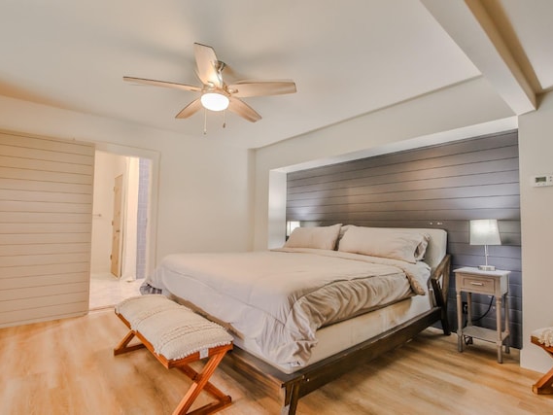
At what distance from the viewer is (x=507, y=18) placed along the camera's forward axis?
5.20 ft

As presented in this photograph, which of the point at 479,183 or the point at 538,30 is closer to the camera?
the point at 538,30

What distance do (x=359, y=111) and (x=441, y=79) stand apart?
0.92 meters

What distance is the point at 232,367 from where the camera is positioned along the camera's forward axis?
2213 millimetres

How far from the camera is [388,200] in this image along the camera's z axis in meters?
3.64

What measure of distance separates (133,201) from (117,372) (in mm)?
3930

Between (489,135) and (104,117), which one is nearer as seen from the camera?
(489,135)

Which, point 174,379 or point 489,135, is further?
point 489,135

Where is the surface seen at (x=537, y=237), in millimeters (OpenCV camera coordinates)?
(2024, 233, 2290)

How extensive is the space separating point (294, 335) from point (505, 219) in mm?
2364

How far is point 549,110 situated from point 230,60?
2494mm

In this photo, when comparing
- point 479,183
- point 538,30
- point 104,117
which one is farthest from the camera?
point 104,117

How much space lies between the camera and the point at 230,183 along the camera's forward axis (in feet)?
16.3

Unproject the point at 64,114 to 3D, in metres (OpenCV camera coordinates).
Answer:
(-2.47, -1.09, 3.48)

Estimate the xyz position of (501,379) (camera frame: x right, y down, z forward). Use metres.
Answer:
(1.62, 1.24, 2.13)

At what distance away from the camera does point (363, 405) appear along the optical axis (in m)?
1.80

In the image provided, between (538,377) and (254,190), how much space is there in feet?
13.6

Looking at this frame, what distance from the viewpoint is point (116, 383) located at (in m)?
2.00

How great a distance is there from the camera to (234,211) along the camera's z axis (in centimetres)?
499

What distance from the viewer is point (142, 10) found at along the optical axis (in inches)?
71.5

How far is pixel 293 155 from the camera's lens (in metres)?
4.48

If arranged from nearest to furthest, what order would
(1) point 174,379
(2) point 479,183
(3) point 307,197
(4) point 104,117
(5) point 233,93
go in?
1. (1) point 174,379
2. (5) point 233,93
3. (2) point 479,183
4. (4) point 104,117
5. (3) point 307,197

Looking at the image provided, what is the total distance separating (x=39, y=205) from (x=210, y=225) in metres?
2.14
